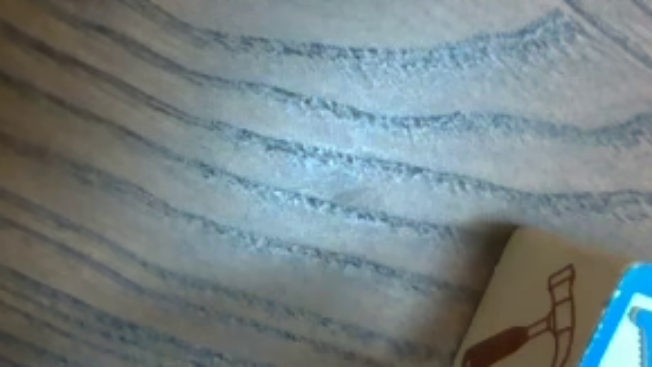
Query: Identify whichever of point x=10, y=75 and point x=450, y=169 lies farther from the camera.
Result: Point x=450, y=169.
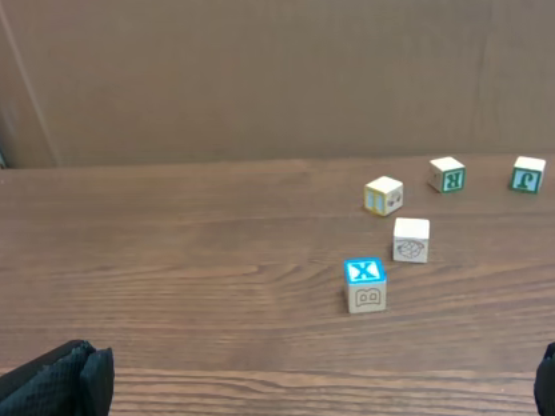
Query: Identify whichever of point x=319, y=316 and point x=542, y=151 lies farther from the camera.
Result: Point x=542, y=151.
